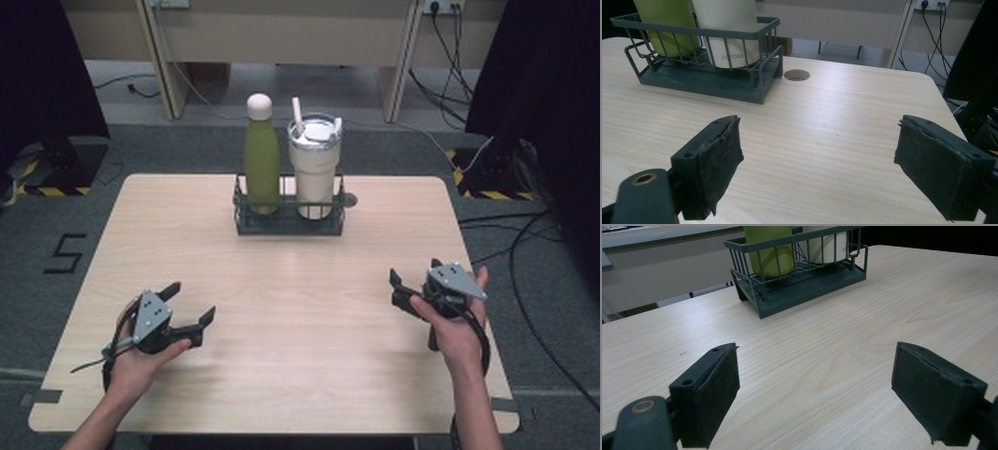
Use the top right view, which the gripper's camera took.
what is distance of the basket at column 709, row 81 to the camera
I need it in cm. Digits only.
32.5
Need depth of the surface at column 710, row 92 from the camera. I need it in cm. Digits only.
31.8
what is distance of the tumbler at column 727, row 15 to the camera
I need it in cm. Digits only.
25.5
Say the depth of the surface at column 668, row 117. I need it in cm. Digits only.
27.8
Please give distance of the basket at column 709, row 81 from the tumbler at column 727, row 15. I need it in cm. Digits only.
11.5
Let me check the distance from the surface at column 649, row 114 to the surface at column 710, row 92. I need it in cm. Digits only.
8.7
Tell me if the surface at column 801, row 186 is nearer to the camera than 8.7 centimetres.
No
